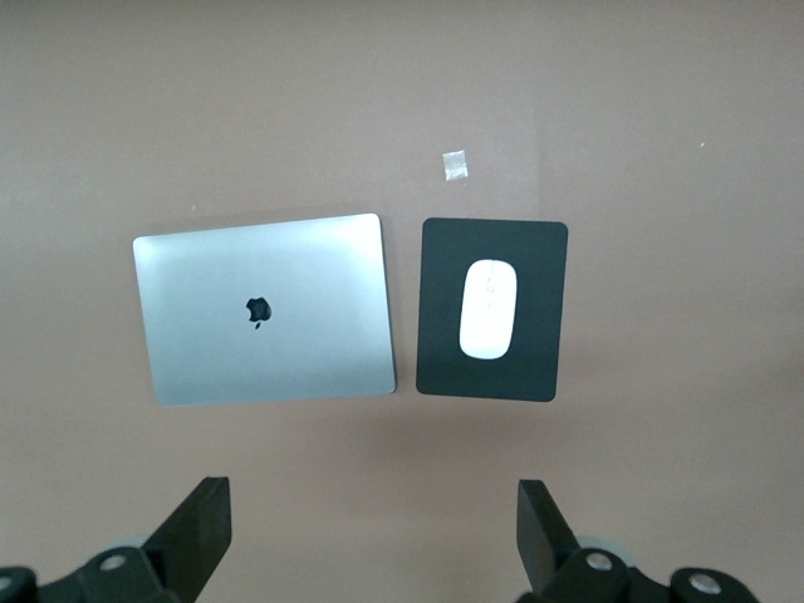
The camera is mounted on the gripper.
### The gripper needs to line up with the mouse; what side-to-side move does that take? (Unit: cm) Tell me briefly.
I'd say 11 centimeters right.

### Say whether the silver laptop is left of the gripper. Answer yes or no.
Yes

### How much more forward travel do the fingers need to be level with the silver laptop? (Unit: cm) Tell me briefly.
41 centimeters.

### How much do I need to move up or down, in my own frame, to center the gripper on the silver laptop? (Unit: cm) Tell me briefly.
Should be 2 centimeters up.

